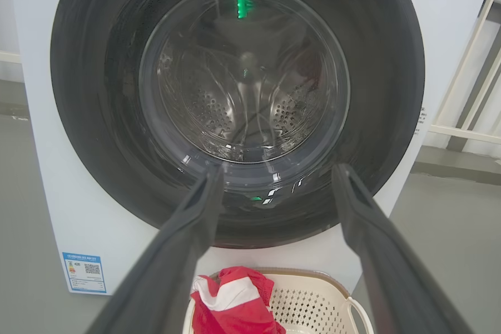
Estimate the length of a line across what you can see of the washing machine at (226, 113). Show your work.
Real size: about 61.8 cm
Edges: (30, 113), (432, 113)
Size in pixels = 432 - 30 = 402 px
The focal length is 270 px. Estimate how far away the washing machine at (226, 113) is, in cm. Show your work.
Distance from the camera = focal length * real size / size in pixels = 270 * 61.8 / 402 = 41.5 cm
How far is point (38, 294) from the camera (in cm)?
54.8
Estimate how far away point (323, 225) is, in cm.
46.7
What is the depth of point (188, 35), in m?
0.378
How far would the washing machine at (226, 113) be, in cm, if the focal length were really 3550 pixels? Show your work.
Distance from the camera = focal length * real size / size in pixels = 3550 * 61.8 / 402 = 545.7 cm
